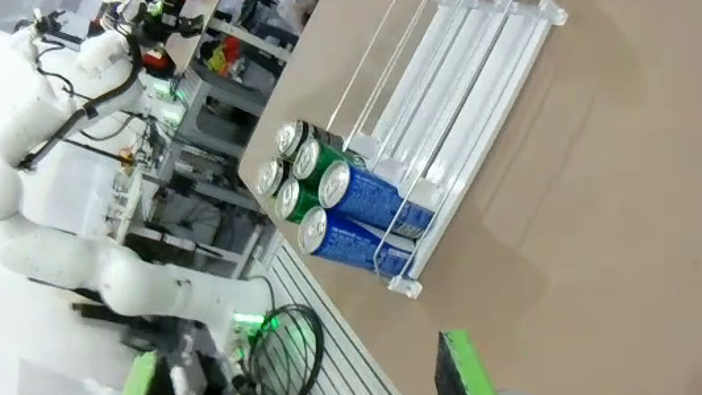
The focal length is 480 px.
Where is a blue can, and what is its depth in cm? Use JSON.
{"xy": [352, 191], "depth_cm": 47.9}
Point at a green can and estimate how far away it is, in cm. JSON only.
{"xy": [295, 198], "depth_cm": 55.5}
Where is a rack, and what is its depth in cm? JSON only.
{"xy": [460, 59], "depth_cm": 58.2}
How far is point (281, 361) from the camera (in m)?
1.01
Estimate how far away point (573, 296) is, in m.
0.39
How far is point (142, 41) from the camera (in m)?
0.91
